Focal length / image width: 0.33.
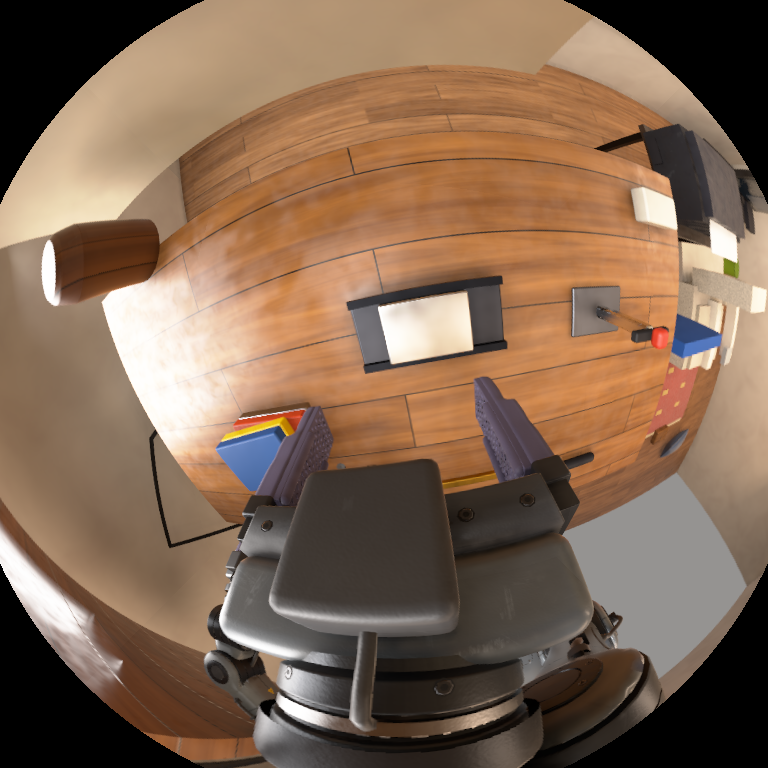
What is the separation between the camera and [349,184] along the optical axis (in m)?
0.28

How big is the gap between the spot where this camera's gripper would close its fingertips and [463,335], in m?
0.22

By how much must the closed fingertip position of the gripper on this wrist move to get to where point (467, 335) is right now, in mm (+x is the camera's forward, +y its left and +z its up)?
(174, -104, 83)

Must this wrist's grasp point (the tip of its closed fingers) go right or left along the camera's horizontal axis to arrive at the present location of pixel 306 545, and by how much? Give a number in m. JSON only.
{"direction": "left", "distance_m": 0.024}

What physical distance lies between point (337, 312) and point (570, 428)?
533 millimetres

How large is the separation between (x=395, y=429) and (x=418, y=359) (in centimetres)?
16.7

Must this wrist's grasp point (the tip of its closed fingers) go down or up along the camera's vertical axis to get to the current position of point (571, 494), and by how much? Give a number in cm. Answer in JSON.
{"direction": "down", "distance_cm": 1.9}

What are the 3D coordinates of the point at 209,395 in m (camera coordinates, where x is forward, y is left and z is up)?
(0.455, 0.370, -0.024)

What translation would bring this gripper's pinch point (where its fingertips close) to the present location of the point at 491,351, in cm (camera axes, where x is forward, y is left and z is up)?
(19.9, -15.1, 6.5)

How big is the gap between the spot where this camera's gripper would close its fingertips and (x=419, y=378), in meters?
0.27

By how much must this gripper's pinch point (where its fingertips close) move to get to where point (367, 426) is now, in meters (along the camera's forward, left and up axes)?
(0.309, 0.040, -0.061)

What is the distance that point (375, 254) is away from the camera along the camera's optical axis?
1.086 feet

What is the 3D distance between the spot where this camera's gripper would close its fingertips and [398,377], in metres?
0.26

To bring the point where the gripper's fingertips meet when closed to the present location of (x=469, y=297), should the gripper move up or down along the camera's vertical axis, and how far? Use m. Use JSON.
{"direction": "up", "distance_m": 0.139}

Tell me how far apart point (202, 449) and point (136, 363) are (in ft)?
0.95

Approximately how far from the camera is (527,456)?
0.08 meters

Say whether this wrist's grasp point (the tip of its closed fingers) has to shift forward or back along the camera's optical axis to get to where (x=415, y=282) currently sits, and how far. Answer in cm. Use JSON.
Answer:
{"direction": "forward", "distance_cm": 19.0}

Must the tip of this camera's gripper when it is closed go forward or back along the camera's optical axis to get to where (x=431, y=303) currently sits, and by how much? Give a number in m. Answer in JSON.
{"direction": "forward", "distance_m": 0.158}

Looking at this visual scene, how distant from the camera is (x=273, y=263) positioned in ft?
1.11

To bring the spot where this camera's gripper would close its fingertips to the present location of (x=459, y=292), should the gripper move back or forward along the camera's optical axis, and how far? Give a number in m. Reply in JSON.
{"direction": "forward", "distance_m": 0.149}
